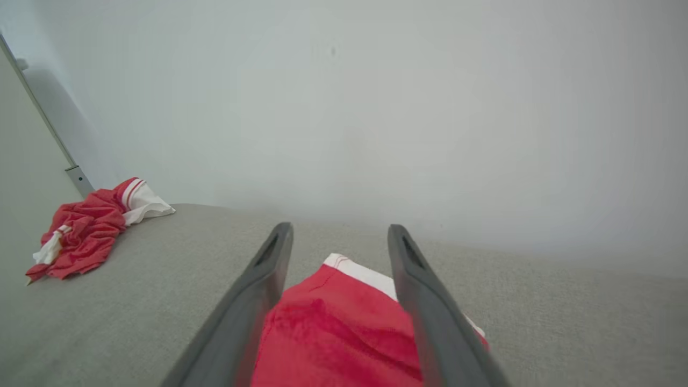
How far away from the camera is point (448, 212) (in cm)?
49.7

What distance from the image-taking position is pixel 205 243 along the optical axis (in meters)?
0.392

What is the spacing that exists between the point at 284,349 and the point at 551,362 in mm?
213

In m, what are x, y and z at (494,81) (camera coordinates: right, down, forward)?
(0.216, -0.157, 0.367)

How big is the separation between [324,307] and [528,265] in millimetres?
258

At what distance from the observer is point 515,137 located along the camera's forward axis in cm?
38.9

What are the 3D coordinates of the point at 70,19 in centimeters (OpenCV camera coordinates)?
(-72.9, -47.1, 66.8)

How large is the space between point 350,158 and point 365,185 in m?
0.063

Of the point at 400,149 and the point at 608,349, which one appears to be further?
the point at 400,149

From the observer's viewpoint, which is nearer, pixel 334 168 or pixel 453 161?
pixel 453 161

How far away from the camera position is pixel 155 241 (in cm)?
41.5

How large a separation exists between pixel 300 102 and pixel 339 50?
12.5cm

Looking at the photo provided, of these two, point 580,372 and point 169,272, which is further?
point 169,272

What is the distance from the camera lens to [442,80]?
0.394m

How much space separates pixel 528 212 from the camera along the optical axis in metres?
0.434

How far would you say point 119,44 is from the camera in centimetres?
64.5

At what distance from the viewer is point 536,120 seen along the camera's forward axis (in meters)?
0.367
